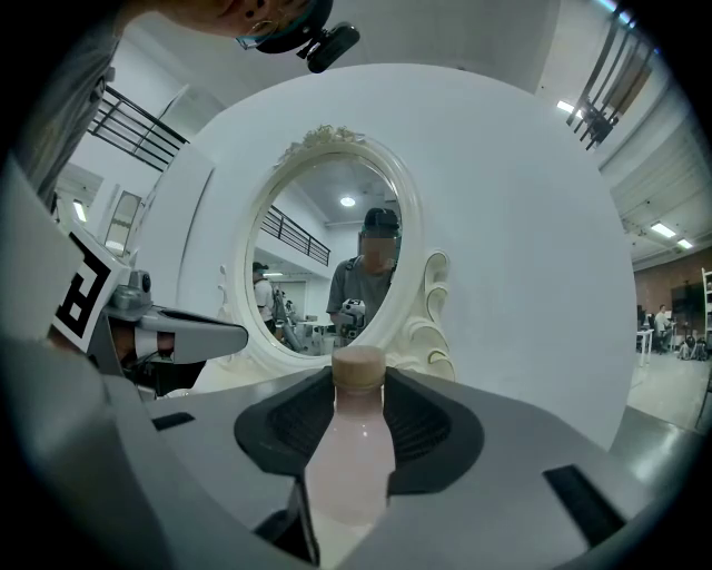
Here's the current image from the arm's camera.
1. From this vantage point, how far off is pixel [485, 204]?
28.7 cm
2. Can you tell if pixel [340, 148] is closer to the camera than pixel [429, 214]? Write 1 for yes and 0 for no.
0
3. i need the depth for pixel [244, 167]
53.9 cm
4. What depth would a depth sensor at the camera report for pixel [472, 198]?
29.5 cm
5. distance from pixel [244, 167] to pixel [485, 204]?
85.5 cm
6. What's the as-the-crow-flies distance from pixel [381, 163] to pixel [340, 148]?
15.7 cm
